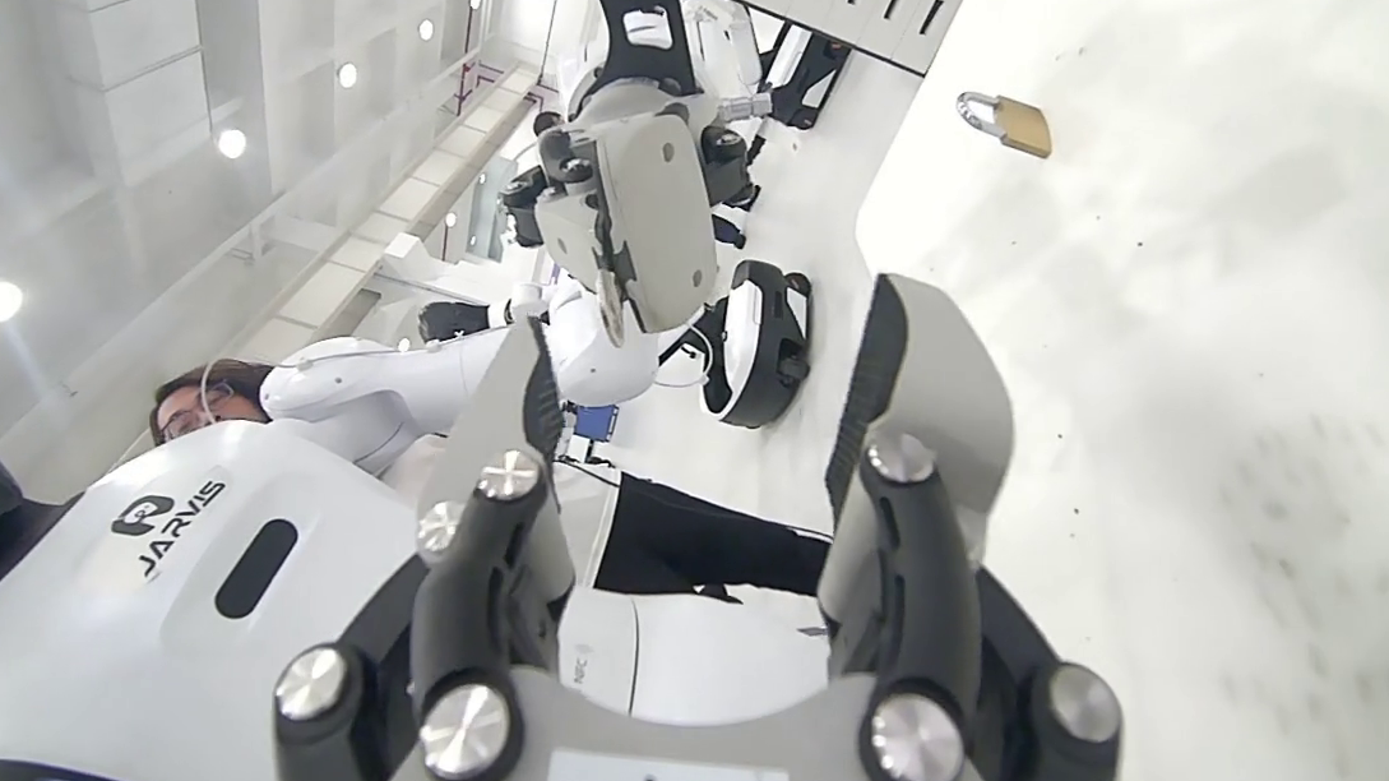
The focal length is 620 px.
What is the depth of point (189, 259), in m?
4.27
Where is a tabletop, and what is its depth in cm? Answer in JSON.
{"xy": [1246, 63], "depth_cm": 26.9}
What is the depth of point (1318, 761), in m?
0.17
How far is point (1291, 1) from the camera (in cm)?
25.2
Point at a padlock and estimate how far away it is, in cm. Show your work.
Position in the image: (1008, 126)
Opposite edges: (955, 105), (1051, 137)
Span in pixels = sqrt((1051 - 955)^2 + (137 - 105)^2) = 101 px
Physical span ≈ 6.5 cm
Distance = focal length * physical span / span in pixels = 620 * 6.5 / 101 = 39.9 cm
